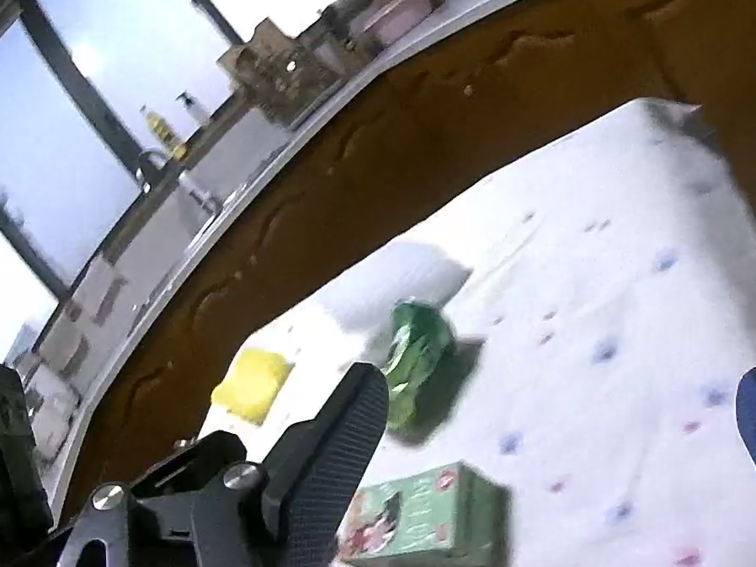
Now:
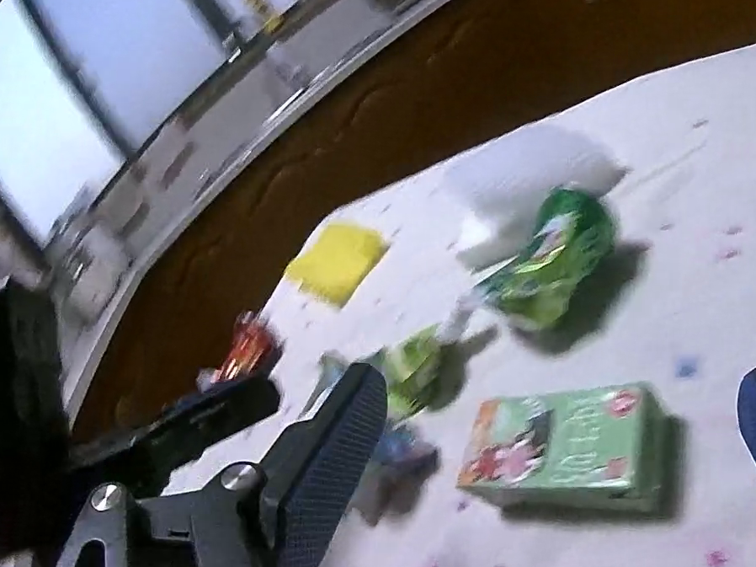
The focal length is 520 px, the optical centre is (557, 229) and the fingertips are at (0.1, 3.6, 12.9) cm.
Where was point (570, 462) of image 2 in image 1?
[412, 532]
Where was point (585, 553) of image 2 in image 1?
out of view
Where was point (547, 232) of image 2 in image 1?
[396, 342]
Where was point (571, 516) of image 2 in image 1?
out of view
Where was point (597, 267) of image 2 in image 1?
[437, 367]
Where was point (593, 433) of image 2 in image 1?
[426, 507]
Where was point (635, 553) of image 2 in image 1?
out of view
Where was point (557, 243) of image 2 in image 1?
[399, 353]
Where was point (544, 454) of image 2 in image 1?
[395, 528]
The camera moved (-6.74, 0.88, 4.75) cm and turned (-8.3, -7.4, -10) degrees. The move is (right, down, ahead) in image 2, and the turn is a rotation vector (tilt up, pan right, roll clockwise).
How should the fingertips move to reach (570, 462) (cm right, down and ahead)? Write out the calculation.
In image 1: (412, 532)
Lens distortion: too large to triangulate
Depth ≈ 19.3 cm
Right of the camera ≈ 0.5 cm
Down from the camera ≈ 9.3 cm
From the fingertips = (right, down, depth) − fingertips = (0.5, 9.3, 19.3) − (0.1, 3.6, 12.9) = (0.4, 5.7, 6.4) cm
Would the fingertips close on that exact spot? no
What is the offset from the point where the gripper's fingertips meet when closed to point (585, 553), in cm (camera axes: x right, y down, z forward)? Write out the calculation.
In image 1: out of view, so can't triangulate
Depth ≈ 18.7 cm
Right of the camera ≈ 1.2 cm
Down from the camera ≈ 13.6 cm
From the fingertips = (right, down, depth) − fingertips = (1.2, 13.6, 18.7) − (0.1, 3.6, 12.9) = (1.1, 10.0, 5.8) cm
Would the fingertips close on that exact spot? no
